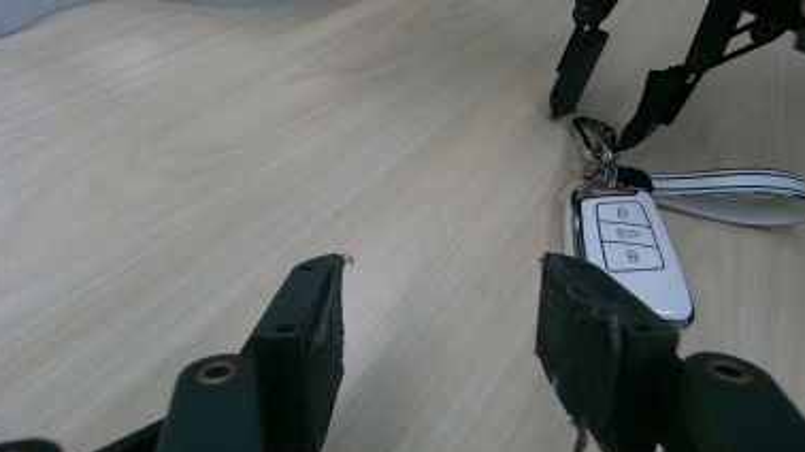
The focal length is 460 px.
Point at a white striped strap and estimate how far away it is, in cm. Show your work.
Pixel: (735, 199)
Edges: (732, 169), (732, 224)
Size in pixels = 224 - 169 = 55 px
Actual size: about 2.6 cm
Depth = focal length * actual size / size in pixels = 460 * 2.6 / 55 = 21.7 cm
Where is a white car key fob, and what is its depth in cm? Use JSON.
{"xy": [629, 250], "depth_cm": 16.4}
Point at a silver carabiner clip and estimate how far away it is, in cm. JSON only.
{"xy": [597, 133], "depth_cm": 22.7}
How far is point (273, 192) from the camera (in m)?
0.172
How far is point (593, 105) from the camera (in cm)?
25.1
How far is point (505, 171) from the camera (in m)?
0.204
